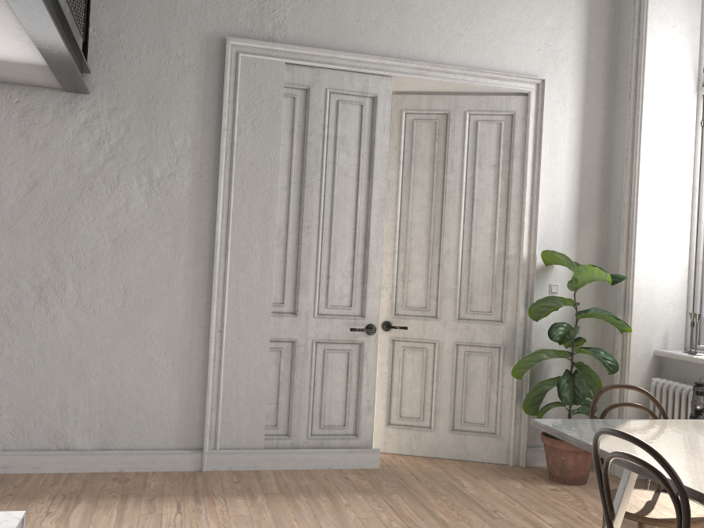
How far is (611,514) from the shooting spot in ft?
7.89

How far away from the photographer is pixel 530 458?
17.2ft

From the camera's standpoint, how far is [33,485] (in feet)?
13.6

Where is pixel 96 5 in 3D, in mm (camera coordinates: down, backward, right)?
(-1685, -4516, -1660)

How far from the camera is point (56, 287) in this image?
4452mm

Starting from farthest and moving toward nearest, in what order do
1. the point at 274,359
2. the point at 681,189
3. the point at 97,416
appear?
the point at 681,189 > the point at 274,359 > the point at 97,416

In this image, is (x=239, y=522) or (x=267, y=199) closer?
(x=239, y=522)

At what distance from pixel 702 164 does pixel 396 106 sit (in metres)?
2.31

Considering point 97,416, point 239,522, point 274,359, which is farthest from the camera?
point 274,359

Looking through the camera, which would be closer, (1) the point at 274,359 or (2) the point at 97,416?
(2) the point at 97,416

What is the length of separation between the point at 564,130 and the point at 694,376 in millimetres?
2016

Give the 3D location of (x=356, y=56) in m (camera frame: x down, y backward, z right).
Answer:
(-1.47, -4.91, 0.03)

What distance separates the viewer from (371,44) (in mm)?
4972

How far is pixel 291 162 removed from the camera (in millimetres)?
4871

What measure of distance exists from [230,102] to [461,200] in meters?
1.88

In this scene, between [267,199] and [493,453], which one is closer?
[267,199]

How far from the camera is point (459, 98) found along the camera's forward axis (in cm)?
537

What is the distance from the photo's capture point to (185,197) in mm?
4652

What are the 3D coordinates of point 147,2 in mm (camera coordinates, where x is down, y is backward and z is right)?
(-1729, -4597, -1351)

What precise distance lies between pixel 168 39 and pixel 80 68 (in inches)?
24.2

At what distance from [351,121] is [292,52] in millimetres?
627

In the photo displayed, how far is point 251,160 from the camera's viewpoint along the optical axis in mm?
4762

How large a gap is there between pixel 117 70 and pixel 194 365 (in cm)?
201
